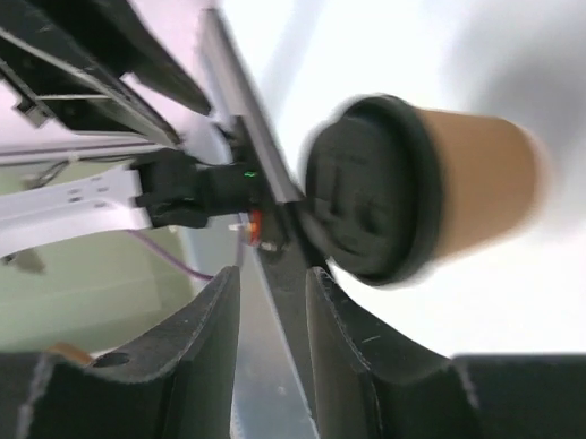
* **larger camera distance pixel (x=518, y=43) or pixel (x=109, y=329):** Pixel (x=109, y=329)
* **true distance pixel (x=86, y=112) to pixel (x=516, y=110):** 22 centimeters
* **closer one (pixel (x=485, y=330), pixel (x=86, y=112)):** Pixel (x=86, y=112)
